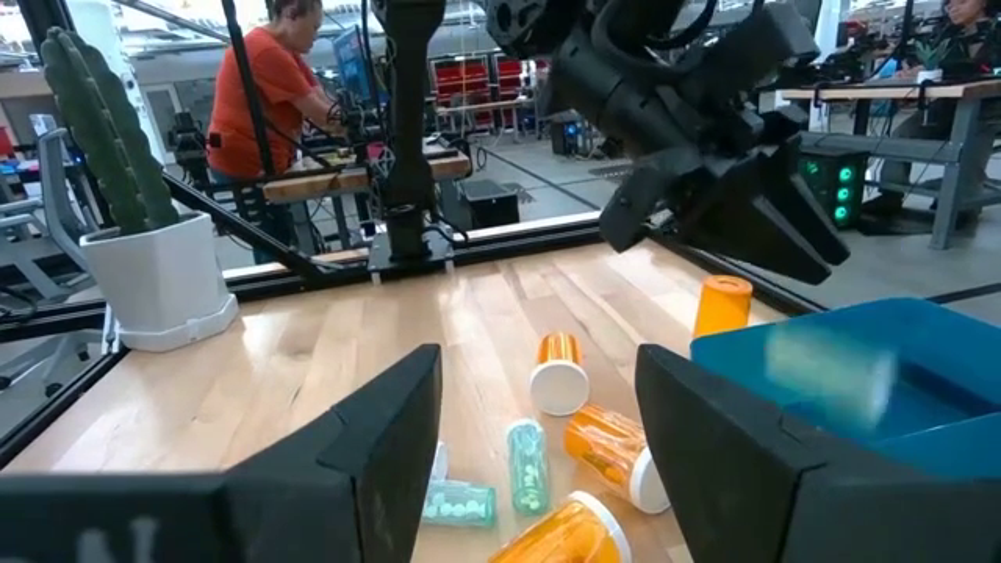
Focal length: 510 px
How wide is the white cap @ (557, 382), so I know how far to open the claw? I need it in m. Leave out the unit.
Answer:
0.045
between the blue bin @ (936, 432) and the orange bottle @ (602, 435) which is further from camera
Answer:
orange bottle
